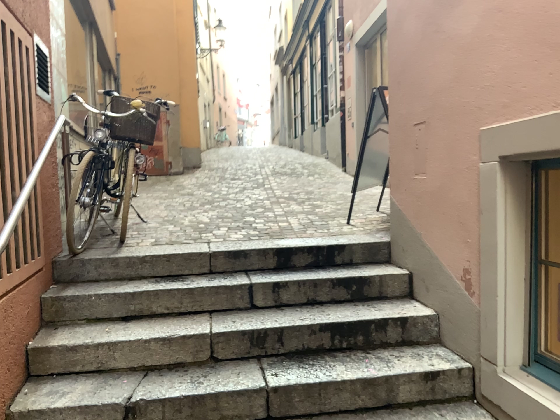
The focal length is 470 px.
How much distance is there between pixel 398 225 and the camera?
315cm

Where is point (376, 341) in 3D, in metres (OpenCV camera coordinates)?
(0.55, 0.71, 2.53)

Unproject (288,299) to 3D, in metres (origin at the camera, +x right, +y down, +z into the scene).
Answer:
(0.08, 0.53, 2.80)

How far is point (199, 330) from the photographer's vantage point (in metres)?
2.40

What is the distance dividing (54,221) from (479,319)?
8.26 ft

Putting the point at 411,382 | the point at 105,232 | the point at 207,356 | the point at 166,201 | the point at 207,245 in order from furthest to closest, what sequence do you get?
the point at 166,201 > the point at 105,232 > the point at 207,245 > the point at 207,356 > the point at 411,382

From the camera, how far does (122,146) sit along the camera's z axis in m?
3.31

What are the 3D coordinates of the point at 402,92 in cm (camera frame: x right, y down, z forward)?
(80, -74, 295)

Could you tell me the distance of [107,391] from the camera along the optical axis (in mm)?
2158

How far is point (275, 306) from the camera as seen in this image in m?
2.73

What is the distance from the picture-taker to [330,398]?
7.15ft

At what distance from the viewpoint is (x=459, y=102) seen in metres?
2.29

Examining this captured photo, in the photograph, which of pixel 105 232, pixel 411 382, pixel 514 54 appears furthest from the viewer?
pixel 105 232

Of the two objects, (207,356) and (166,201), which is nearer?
(207,356)

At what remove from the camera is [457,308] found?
2381 millimetres

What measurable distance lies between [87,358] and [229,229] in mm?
1697

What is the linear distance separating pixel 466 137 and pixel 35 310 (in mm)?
2333

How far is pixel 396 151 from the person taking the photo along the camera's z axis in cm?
309

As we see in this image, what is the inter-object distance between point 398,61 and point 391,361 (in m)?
1.86

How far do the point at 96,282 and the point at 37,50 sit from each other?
55.4 inches

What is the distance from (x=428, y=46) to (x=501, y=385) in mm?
1756

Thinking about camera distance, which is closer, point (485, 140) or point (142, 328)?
point (485, 140)

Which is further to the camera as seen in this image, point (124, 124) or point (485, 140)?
point (124, 124)
